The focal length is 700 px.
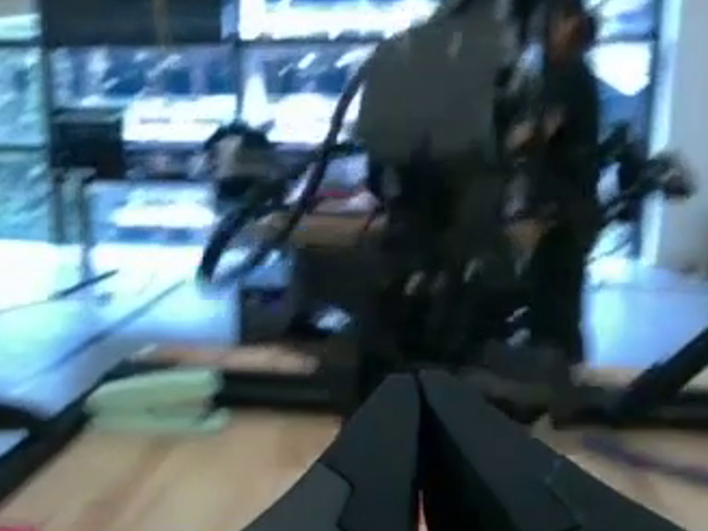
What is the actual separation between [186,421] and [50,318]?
3441 mm

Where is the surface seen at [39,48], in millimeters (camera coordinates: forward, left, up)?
(4457, 2006, 1385)

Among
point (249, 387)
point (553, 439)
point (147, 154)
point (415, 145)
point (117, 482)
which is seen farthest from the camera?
point (147, 154)

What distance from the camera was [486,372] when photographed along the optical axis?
0.315 metres

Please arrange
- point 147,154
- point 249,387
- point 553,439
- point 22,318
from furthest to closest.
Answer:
point 147,154 → point 22,318 → point 249,387 → point 553,439

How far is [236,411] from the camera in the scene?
26.56 inches

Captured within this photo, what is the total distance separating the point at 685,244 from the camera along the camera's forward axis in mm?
4444

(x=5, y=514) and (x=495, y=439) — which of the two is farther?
(x=5, y=514)

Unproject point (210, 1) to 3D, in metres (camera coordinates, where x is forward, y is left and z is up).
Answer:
(4.382, 0.896, 1.649)

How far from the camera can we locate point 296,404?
0.673 meters

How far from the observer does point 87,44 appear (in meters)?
4.450

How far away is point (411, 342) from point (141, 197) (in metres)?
4.448

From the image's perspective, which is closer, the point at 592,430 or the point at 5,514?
the point at 5,514

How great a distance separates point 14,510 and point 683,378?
563 mm

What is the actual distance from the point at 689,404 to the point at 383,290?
468 millimetres

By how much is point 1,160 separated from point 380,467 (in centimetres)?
514.2

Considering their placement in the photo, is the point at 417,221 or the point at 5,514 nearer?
the point at 417,221

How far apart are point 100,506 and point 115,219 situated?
4292 millimetres

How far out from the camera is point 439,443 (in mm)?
85

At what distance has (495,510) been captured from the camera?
66mm

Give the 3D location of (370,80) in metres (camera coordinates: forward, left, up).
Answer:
(0.332, -0.008, 0.087)

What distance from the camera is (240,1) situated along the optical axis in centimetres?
438.5

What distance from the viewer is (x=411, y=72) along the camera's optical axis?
326 mm
